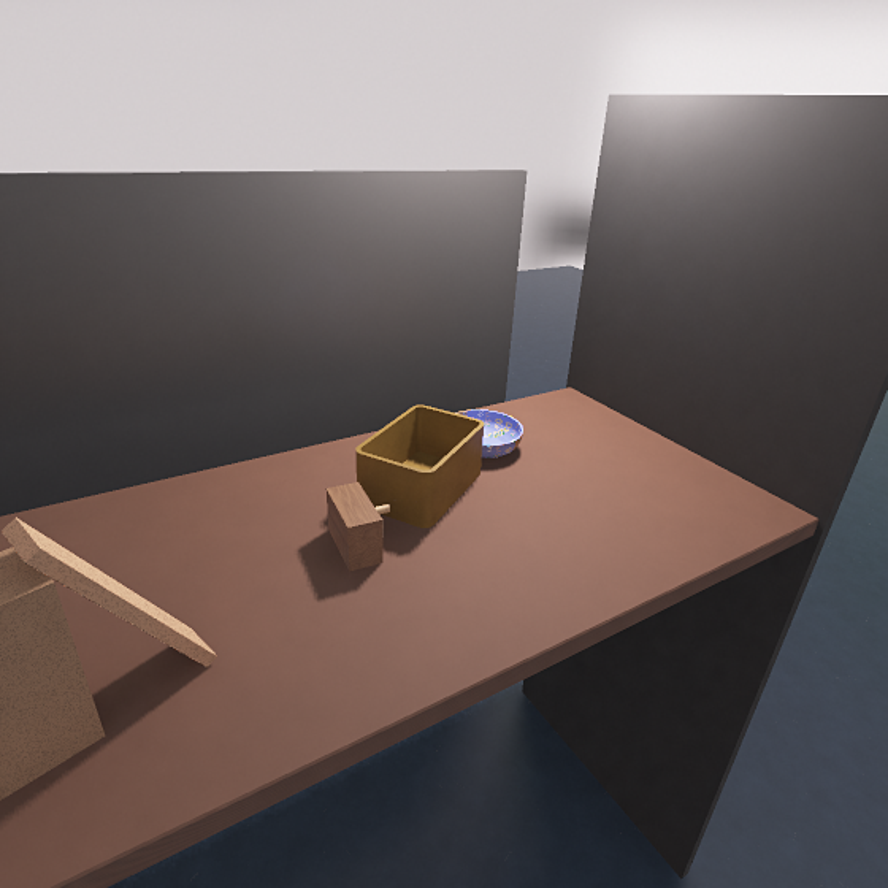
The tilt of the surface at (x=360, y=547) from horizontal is 90 degrees.
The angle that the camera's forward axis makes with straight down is 62 degrees.
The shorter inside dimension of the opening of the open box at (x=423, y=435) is 10.8cm.
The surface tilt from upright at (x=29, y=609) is 0 degrees.
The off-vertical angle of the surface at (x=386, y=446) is 0 degrees.
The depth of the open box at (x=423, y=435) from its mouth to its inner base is 8.0cm.
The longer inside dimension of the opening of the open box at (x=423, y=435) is 16.7cm.
